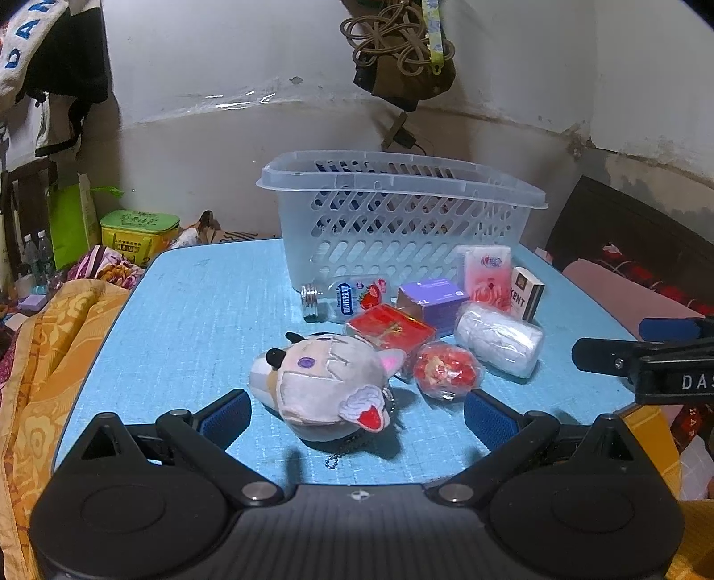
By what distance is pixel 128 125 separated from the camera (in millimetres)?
781

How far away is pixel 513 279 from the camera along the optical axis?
29.3 centimetres

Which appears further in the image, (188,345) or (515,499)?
(188,345)

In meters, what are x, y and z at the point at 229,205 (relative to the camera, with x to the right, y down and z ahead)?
(-0.428, -0.372, 1.021)

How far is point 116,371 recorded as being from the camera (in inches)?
8.82

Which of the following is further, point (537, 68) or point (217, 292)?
point (537, 68)

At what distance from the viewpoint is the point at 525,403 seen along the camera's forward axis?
0.224 meters

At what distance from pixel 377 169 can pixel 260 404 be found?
0.336 m

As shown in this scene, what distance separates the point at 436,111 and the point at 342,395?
3.608 ft

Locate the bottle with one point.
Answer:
(344, 299)

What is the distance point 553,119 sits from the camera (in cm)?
97.4

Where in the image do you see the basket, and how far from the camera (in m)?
(402, 214), 0.278 m

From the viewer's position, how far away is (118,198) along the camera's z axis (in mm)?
905

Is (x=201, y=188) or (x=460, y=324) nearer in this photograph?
(x=460, y=324)

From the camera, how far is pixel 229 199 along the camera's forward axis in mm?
1011

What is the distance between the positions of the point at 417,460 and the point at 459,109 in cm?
114.8

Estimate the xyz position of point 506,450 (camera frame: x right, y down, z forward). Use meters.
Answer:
(0.038, 0.034, 0.074)

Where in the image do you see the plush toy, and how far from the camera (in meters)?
(321, 384), 0.167 meters

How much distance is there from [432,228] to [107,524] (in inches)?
11.82

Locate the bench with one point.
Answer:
[188, 312]

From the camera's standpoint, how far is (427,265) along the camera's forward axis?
31.6 centimetres
